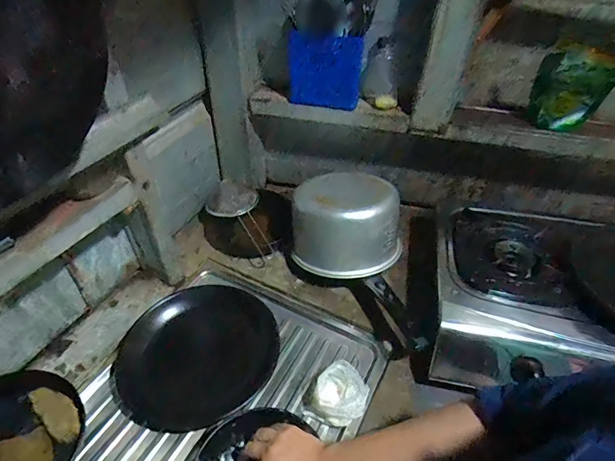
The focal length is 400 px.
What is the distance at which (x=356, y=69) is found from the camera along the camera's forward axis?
730mm

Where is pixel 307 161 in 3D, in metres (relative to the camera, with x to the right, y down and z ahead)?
(0.000, -0.157, 0.905)

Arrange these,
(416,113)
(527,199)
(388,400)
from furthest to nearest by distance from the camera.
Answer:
(527,199), (416,113), (388,400)

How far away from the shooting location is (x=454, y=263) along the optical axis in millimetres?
674

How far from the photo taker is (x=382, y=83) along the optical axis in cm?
73.3

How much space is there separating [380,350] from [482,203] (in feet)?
1.453

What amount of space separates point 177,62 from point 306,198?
1.102 feet

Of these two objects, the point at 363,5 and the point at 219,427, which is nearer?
the point at 219,427

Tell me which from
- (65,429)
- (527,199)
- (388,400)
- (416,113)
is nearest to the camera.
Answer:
(65,429)

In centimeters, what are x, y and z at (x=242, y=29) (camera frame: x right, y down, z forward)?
(-11.4, -35.4, 70.3)

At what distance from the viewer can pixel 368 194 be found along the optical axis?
848 mm

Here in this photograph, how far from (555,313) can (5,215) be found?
0.774 meters

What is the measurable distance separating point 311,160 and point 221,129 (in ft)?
0.681

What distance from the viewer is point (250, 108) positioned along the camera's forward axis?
2.662 feet

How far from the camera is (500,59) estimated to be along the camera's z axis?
2.236 feet

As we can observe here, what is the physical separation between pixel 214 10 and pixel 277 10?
105 millimetres

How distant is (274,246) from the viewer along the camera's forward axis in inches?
31.69

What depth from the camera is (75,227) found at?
0.547 meters

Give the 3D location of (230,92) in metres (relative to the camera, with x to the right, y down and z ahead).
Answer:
(-0.151, -0.272, 0.785)

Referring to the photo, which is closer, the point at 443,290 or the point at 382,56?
the point at 443,290

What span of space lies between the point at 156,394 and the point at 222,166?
0.464 meters

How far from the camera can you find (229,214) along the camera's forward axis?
84.9 cm
